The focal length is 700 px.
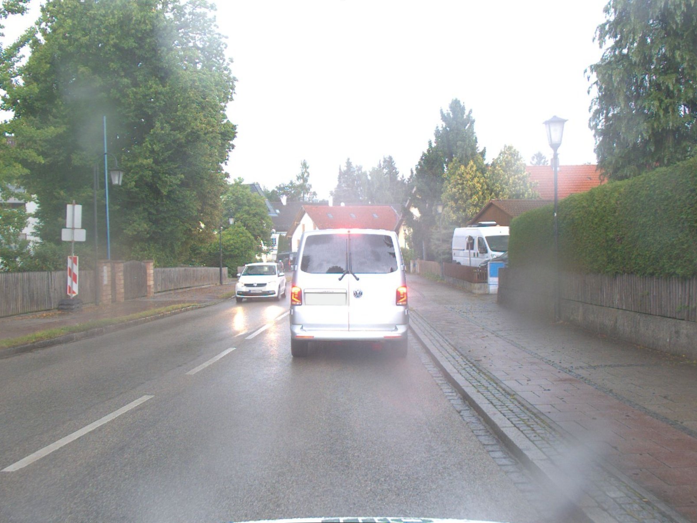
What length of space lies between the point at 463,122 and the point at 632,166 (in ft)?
105

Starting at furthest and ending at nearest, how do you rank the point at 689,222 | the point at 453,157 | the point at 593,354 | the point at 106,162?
the point at 453,157 → the point at 106,162 → the point at 593,354 → the point at 689,222

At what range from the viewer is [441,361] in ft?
33.6

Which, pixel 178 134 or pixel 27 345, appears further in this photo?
pixel 178 134

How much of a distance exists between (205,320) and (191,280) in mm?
18660

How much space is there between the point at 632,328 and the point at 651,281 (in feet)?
3.14

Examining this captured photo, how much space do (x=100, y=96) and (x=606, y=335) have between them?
71.9 feet

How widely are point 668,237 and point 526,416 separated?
187 inches

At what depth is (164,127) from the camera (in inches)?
1113

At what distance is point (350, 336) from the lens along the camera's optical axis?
10.2 meters

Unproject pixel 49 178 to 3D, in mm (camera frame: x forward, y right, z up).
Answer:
(28287, -12113, 3180)

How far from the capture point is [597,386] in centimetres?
764

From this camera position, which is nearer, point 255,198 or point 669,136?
point 669,136

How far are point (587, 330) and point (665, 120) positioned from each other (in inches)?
186

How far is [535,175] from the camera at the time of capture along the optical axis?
5079 cm

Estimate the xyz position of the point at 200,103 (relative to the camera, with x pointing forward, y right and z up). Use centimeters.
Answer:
(3432, -724, 735)

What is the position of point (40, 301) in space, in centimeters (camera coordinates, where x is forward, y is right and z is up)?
(1832, -807, -100)

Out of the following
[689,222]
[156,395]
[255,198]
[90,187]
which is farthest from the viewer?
[255,198]

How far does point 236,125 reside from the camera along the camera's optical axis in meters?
39.7

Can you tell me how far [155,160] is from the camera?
91.7ft

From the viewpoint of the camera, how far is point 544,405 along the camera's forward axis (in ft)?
22.6

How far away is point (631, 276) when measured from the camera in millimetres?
11385

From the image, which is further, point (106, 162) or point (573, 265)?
point (106, 162)
